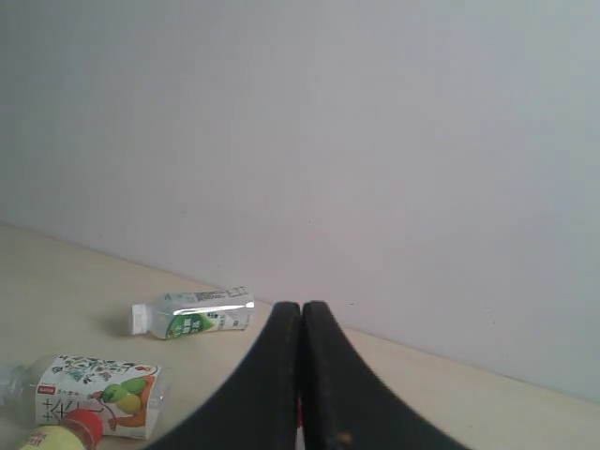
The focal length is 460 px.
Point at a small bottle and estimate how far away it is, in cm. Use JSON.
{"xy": [178, 314], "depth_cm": 63.9}
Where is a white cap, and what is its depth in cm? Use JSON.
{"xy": [138, 321], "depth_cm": 63.1}
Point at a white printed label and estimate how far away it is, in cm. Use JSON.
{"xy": [105, 386], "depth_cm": 46.7}
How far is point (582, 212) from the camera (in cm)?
60.8
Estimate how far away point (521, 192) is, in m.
0.626
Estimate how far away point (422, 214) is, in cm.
67.7
